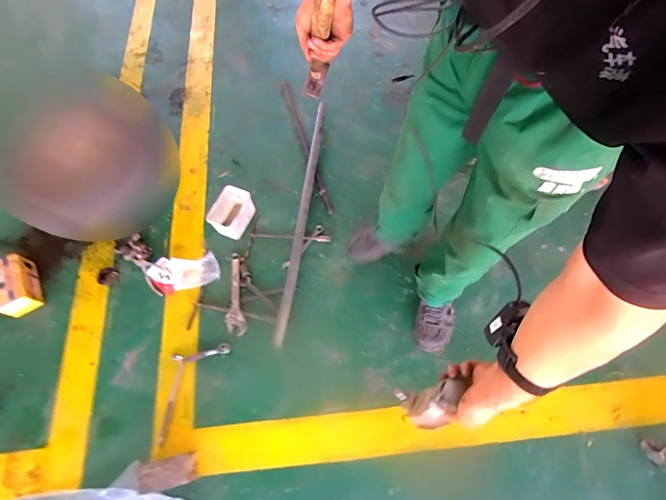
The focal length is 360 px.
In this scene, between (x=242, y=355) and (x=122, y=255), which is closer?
(x=242, y=355)

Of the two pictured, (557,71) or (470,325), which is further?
(470,325)

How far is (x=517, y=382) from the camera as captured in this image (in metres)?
0.418

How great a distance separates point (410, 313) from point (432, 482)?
17.59 inches

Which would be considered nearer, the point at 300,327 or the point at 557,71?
the point at 557,71

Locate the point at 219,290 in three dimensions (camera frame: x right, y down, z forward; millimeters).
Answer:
(-375, 133, 1204)

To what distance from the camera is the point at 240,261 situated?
4.042 ft

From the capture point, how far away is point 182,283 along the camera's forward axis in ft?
3.914

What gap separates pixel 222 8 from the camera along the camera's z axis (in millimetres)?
1867

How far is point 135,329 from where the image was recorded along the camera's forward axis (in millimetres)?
1167

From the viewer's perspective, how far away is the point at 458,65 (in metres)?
0.550

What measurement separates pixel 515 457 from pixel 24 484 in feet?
4.353

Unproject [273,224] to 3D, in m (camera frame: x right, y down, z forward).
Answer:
(-0.220, -0.093, 1.340)

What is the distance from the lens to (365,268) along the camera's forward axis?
47.31 inches

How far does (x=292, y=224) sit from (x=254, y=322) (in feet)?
1.310

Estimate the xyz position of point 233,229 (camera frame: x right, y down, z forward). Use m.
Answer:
(-0.338, -0.071, 1.236)

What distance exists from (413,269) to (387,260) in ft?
0.300

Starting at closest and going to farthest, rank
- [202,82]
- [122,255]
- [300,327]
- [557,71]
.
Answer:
[557,71] → [300,327] → [122,255] → [202,82]

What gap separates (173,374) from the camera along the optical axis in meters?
1.095

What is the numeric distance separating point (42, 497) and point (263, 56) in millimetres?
1790

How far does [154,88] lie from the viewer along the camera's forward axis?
164.3cm

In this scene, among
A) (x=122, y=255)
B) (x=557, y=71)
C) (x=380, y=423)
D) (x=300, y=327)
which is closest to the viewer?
(x=557, y=71)

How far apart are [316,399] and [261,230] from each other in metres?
0.599
